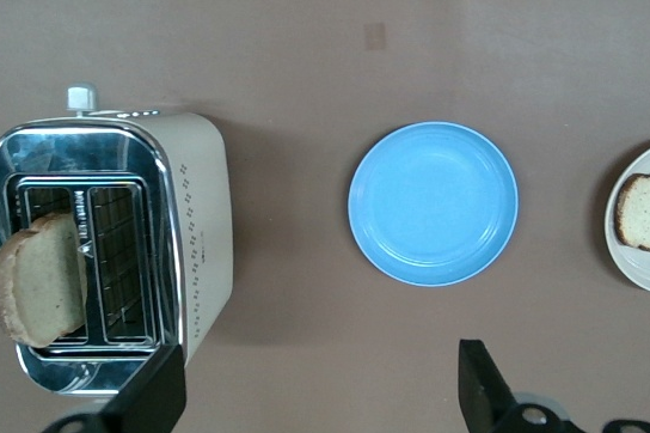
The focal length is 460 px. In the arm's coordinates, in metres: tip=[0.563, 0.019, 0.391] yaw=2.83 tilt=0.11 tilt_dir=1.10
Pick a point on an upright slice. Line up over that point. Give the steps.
Upright slice: pixel (41, 285)
Going straight down, the gripper lands at: (350, 165)
Offset right in the image ~ -0.249 m
Offset up in the image ~ -0.060 m
Image right, in the arm's axes = (cos(yaw), sin(yaw)) = (cos(2.83), sin(2.83)) = (-0.952, 0.307)
Image up, in the arm's axes = (-sin(yaw), cos(yaw)) = (-0.307, -0.952)
Move = offset right * image right + offset up * image up = -0.249 * (-0.952, 0.307) + (-0.060) * (-0.307, -0.952) = (0.255, -0.019) m
Target = tip + move = (0.563, 0.019) + (0.255, -0.019) = (0.818, 0.000) m
Distance to move = sqrt(0.255**2 + (-0.019)**2) = 0.256 m
Already lined up (within 0.02 m)? 0.256 >= 0.02, so no
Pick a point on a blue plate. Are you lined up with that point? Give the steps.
Blue plate: pixel (431, 203)
Going straight down, the gripper lands at: (350, 165)
Offset right in the image ~ 0.098 m
Offset up in the image ~ -0.048 m
Image right, in the arm's axes = (cos(yaw), sin(yaw)) = (cos(2.83), sin(2.83)) = (-0.952, 0.307)
Image up, in the arm's axes = (-sin(yaw), cos(yaw)) = (-0.307, -0.952)
Move = offset right * image right + offset up * image up = 0.098 * (-0.952, 0.307) + (-0.048) * (-0.307, -0.952) = (-0.079, 0.076) m
Target = tip + move = (0.563, 0.019) + (-0.079, 0.076) = (0.484, 0.095) m
Distance to move = sqrt((-0.079)**2 + 0.076**2) = 0.110 m
Lined up (within 0.02 m)? 0.110 >= 0.02, so no
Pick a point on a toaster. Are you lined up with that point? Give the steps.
Toaster: pixel (195, 220)
Going straight down, the gripper lands at: (350, 165)
Offset right in the image ~ -0.142 m
Offset up in the image ~ -0.027 m
Image right, in the arm's axes = (cos(yaw), sin(yaw)) = (cos(2.83), sin(2.83)) = (-0.952, 0.307)
Image up, in the arm's axes = (-sin(yaw), cos(yaw)) = (-0.307, -0.952)
Move = offset right * image right + offset up * image up = -0.142 * (-0.952, 0.307) + (-0.027) * (-0.307, -0.952) = (0.143, -0.018) m
Target = tip + move = (0.563, 0.019) + (0.143, -0.018) = (0.706, 0.001) m
Distance to move = sqrt(0.143**2 + (-0.018)**2) = 0.144 m
Lined up (within 0.02 m)? 0.144 >= 0.02, so no
